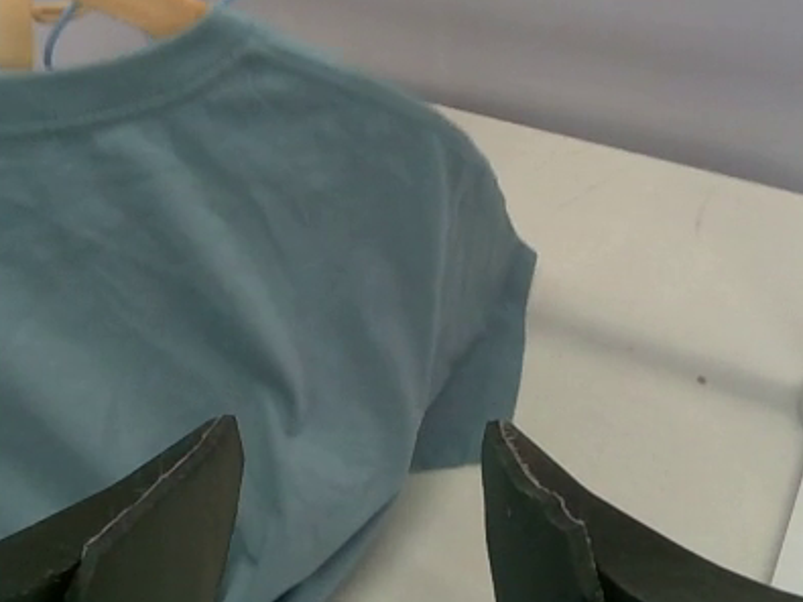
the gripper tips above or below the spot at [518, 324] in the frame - Below
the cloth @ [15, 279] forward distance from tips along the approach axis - 159 millimetres
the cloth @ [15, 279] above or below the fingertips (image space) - Above
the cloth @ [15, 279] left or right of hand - Left
